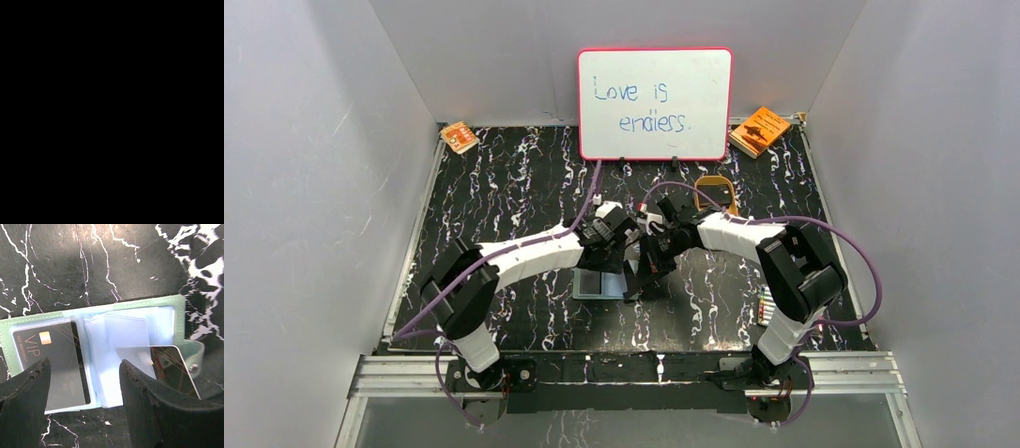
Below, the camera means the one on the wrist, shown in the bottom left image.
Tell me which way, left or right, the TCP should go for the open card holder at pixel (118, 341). Right.
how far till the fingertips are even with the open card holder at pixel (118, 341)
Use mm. 28 mm.
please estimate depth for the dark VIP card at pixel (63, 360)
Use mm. 180 mm.
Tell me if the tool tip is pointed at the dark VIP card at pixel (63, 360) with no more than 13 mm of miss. No.
